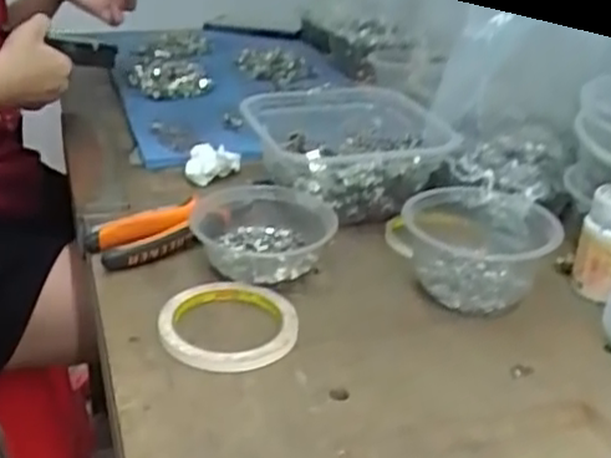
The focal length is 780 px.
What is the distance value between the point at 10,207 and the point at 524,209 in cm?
57.5

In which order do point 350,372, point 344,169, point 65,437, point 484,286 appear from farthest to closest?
point 65,437 → point 344,169 → point 484,286 → point 350,372

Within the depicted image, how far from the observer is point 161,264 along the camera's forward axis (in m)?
0.623

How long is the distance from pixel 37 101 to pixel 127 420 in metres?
0.465

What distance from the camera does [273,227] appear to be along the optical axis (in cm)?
66.6

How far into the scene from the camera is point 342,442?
46.3cm

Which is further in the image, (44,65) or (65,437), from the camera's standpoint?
(65,437)

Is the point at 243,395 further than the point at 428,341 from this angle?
No

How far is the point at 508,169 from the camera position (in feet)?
2.352

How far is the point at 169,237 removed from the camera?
623 mm

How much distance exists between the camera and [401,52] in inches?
41.65

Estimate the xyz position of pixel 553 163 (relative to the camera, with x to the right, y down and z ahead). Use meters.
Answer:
(0.228, -0.060, 0.729)

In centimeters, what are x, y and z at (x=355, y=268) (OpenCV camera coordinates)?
(4.1, 3.3, 65.1)

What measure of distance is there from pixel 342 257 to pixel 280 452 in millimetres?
251

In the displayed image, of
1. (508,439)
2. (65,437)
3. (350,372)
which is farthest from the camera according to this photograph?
(65,437)

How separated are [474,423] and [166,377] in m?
0.197

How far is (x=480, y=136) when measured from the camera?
768 millimetres

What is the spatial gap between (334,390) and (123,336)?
0.153m

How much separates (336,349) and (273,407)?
0.078m

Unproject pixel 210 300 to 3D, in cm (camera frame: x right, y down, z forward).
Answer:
(-7.1, 5.4, 58.2)

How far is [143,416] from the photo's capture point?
0.476m

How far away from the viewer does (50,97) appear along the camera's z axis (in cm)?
82.6

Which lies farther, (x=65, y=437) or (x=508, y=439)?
(x=65, y=437)
